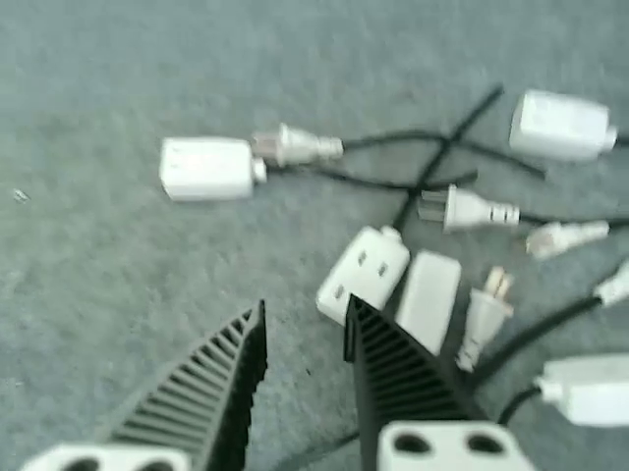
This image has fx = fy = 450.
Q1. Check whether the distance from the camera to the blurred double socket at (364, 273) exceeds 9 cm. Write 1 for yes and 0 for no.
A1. 1

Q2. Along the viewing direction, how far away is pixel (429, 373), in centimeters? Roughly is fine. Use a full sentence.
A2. From the lens, pixel (429, 373) is about 9 cm away.

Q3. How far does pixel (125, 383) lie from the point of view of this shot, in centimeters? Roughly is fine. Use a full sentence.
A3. Measured from the camera, pixel (125, 383) is 20 cm away.

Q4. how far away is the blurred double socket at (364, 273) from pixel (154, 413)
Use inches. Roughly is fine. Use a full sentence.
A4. distance from pixel (154, 413) to the blurred double socket at (364, 273) is roughly 5 in

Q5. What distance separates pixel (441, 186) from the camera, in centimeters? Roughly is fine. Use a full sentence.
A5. The camera is separated from pixel (441, 186) by 23 cm.

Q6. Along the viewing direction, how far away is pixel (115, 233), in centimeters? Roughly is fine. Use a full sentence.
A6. The estimated depth of pixel (115, 233) from the camera is 23 cm.

